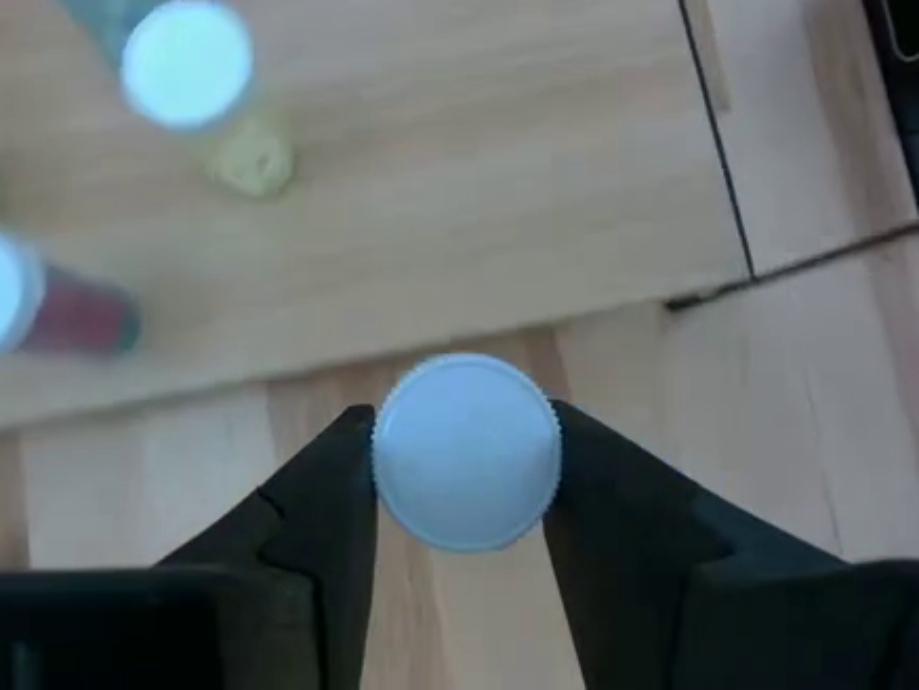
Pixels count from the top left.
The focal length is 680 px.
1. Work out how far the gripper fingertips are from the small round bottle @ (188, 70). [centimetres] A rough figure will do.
9 cm.
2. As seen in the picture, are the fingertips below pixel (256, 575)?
No.
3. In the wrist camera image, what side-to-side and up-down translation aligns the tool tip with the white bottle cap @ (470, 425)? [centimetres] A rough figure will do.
Right 0 cm and up 1 cm.
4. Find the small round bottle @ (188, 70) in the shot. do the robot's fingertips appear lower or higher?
Lower.
